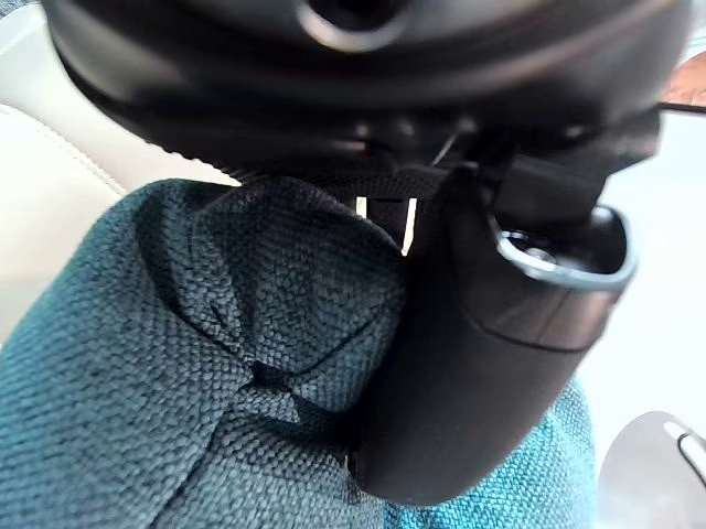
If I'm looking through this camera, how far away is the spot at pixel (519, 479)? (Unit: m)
0.071 meters

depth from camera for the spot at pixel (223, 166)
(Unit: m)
0.057 meters

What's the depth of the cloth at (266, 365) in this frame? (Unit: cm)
5.4 centimeters

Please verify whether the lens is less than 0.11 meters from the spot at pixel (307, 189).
Yep

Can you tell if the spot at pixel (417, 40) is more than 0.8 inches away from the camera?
Yep

